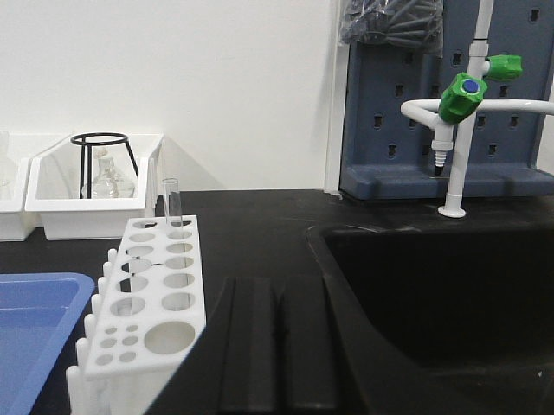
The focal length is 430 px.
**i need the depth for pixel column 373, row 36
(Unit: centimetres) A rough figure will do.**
I'd estimate 69 centimetres.

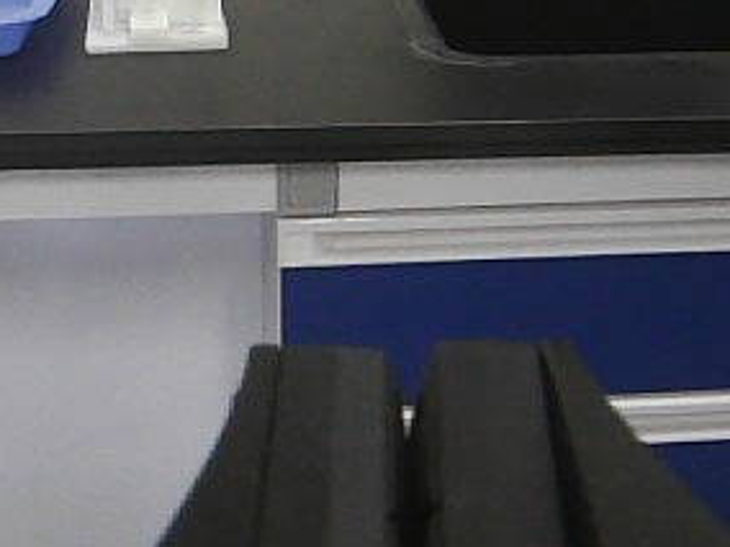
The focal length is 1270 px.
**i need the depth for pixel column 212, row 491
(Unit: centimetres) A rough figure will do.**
I'd estimate 10 centimetres.

